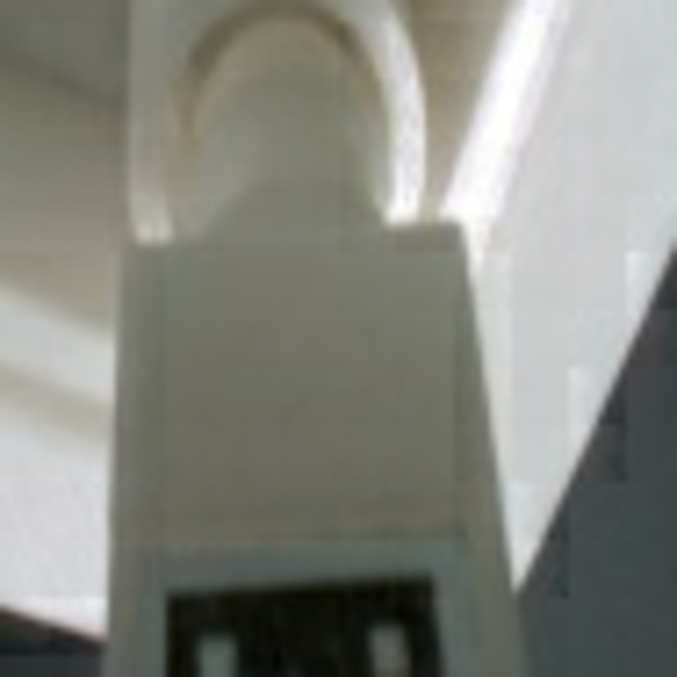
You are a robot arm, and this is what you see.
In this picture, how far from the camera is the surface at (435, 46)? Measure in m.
The depth is 0.136 meters.

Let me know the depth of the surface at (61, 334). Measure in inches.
Somewhere near 5.2 inches.

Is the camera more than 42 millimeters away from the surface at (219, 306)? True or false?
true

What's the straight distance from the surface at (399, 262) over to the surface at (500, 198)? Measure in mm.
Looks like 46 millimeters.

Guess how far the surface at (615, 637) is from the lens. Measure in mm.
The depth is 206 millimeters.

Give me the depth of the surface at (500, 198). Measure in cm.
It's about 13.0 centimeters away.

